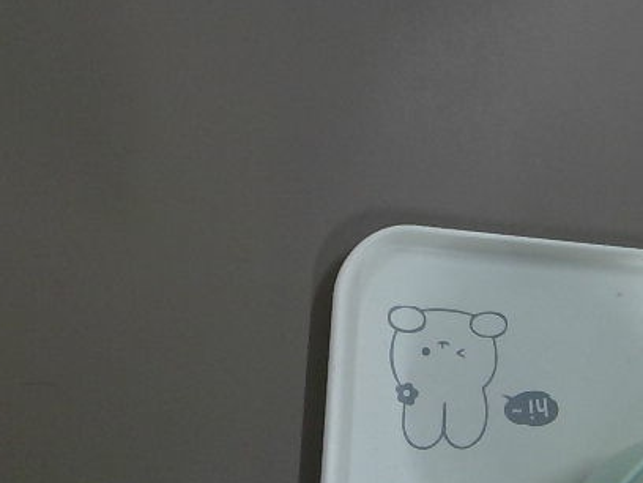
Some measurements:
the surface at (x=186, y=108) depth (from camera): 32 cm.
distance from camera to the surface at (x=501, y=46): 36 cm.
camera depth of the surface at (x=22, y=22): 31 cm.
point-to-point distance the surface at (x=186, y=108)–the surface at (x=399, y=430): 17 cm.
